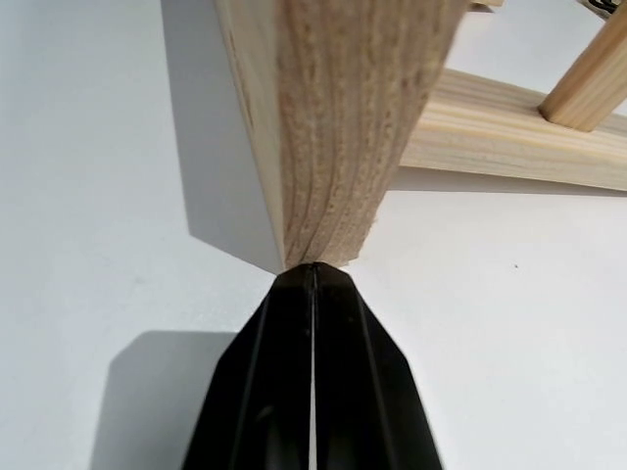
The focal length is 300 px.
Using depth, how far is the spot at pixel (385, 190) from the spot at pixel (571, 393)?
Around 9.6 cm.
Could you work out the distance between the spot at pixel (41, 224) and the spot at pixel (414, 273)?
Best guess: 13.0 cm.
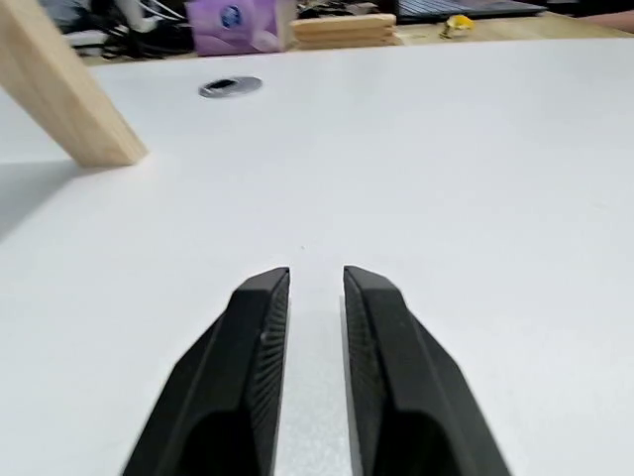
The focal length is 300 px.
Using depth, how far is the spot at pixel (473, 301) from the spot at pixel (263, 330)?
Around 8.1 cm.
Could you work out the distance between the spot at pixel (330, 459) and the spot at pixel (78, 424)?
Best guess: 7.5 cm.
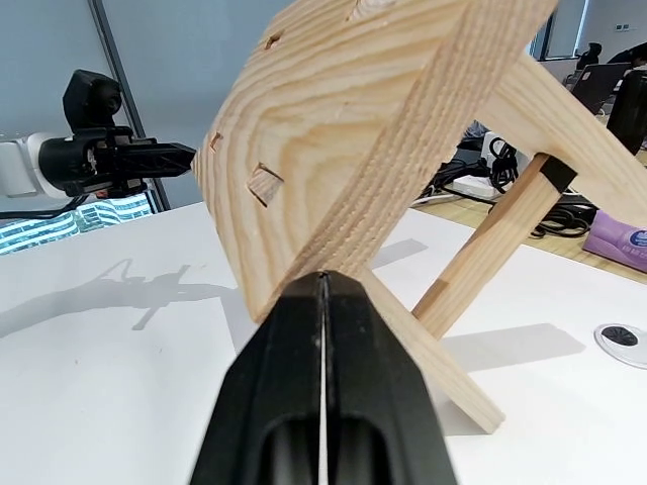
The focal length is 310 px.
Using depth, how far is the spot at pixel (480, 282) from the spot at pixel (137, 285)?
Around 44.1 cm.
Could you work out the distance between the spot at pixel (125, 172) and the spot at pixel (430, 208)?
Best guess: 51.4 cm.
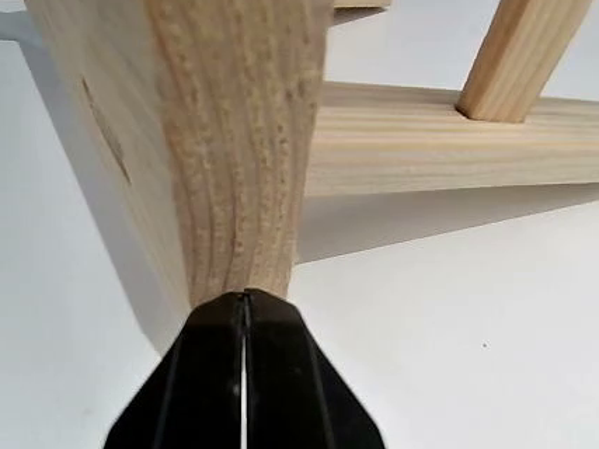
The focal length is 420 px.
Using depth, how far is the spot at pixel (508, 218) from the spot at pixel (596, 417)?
Around 8.8 cm.
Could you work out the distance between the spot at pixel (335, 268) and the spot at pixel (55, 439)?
Best guess: 11.4 cm.
